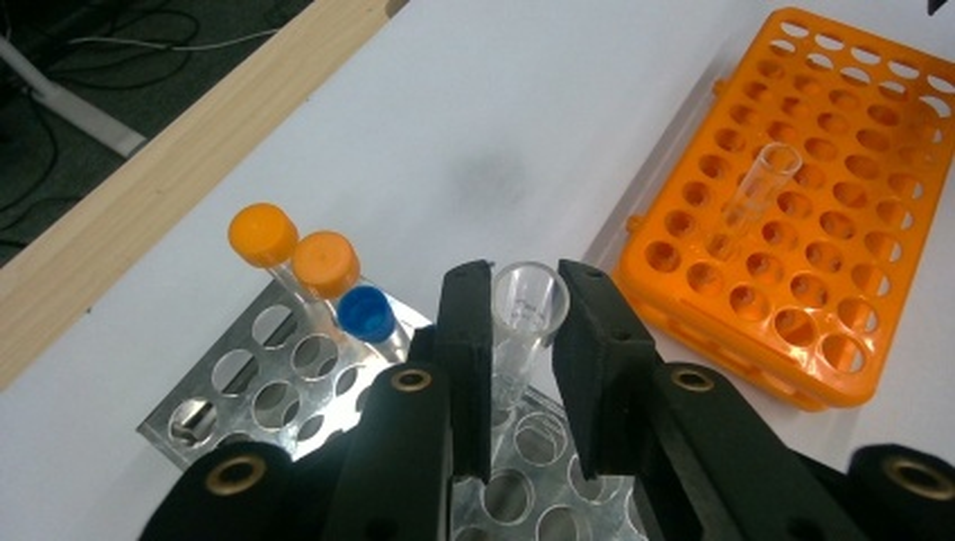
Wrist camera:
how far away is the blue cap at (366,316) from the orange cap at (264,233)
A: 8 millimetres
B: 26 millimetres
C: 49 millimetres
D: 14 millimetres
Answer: C
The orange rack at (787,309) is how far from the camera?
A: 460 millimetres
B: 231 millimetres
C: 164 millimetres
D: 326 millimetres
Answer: B
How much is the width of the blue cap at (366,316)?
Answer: 17 millimetres.
